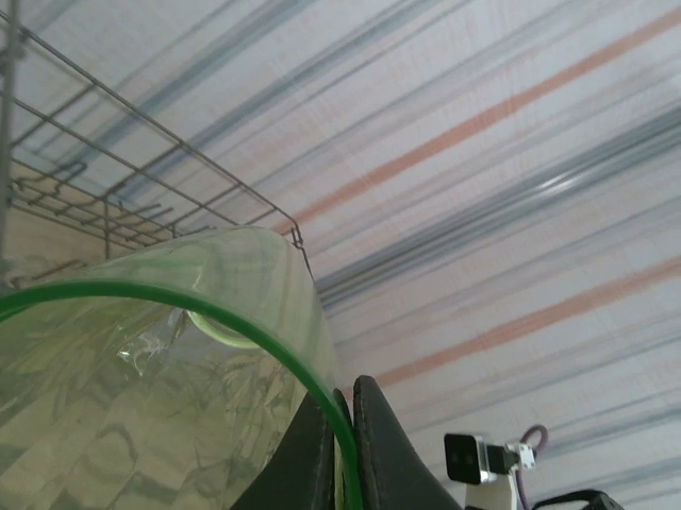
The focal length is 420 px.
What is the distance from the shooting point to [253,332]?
6.9 cm

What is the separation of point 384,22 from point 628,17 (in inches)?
14.93

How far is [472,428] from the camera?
0.829 meters

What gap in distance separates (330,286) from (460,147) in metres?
0.471

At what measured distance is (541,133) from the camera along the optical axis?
767 mm

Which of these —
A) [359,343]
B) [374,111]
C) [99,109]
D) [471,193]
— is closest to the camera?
[99,109]

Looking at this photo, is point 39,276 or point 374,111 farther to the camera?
point 374,111

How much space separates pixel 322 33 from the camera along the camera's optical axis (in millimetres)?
488

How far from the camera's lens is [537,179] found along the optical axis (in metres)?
0.890

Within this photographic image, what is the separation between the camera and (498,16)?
0.534 m

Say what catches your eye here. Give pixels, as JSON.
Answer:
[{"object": "cup", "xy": [148, 393]}]

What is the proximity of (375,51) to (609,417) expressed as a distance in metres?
0.744

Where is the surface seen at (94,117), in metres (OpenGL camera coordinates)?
(-0.291, 0.163, -0.494)

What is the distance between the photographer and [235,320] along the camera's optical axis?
0.228 feet

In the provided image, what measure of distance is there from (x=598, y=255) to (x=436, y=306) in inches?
13.50

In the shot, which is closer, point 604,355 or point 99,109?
point 99,109

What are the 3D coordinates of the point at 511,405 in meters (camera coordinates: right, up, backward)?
(0.346, -0.303, -0.814)

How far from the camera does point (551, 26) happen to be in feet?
1.864
